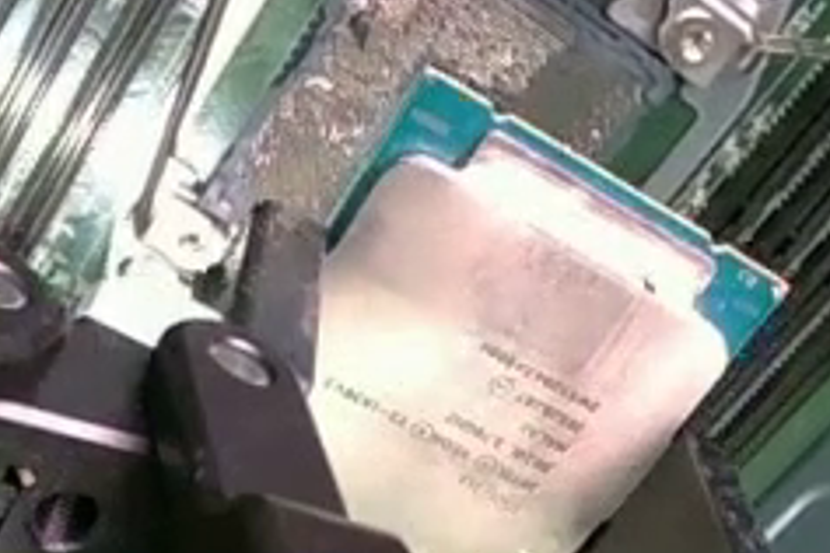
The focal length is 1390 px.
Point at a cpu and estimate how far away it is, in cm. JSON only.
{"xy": [555, 341], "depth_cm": 14.4}
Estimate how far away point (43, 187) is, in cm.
22.3
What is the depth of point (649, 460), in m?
0.153
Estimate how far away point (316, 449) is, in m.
0.106
